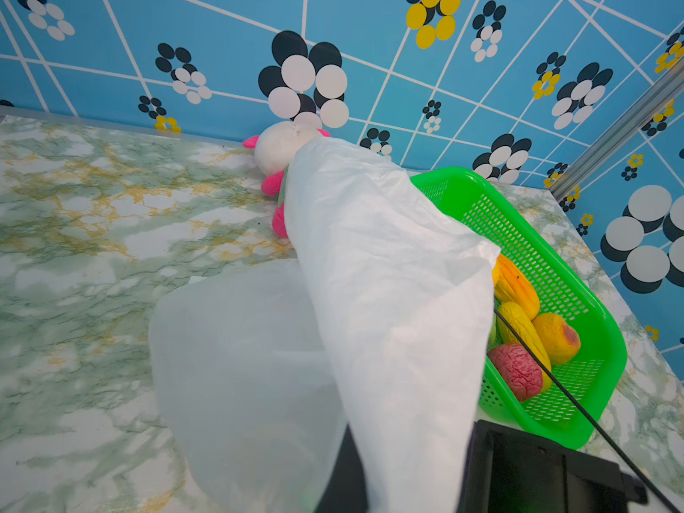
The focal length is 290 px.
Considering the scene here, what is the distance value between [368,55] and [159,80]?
33.2 centimetres

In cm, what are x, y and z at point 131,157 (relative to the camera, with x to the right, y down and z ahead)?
(-31.3, -14.1, 45.6)

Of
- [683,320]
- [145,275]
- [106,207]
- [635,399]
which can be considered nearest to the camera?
[145,275]

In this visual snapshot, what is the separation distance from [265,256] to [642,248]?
2.654 feet

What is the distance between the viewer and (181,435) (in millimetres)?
300

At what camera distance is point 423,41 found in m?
0.447

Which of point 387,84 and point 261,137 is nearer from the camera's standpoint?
point 261,137

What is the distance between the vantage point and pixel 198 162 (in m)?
0.484

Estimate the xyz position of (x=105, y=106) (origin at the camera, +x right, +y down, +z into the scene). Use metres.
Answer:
(-0.374, -0.225, 0.485)

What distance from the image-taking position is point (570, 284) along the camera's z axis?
42.6 cm

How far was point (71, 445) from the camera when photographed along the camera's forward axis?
0.943ft

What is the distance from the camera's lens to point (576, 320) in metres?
0.421

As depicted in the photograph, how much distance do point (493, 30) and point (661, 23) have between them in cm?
32.8

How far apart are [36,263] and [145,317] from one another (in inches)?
5.08

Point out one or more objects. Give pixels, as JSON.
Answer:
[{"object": "film", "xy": [385, 289]}, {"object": "black cable", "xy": [577, 404]}, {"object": "green mesh basket", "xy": [454, 172]}]

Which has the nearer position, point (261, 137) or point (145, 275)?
point (145, 275)

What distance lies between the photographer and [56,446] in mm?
286

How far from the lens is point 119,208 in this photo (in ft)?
1.344
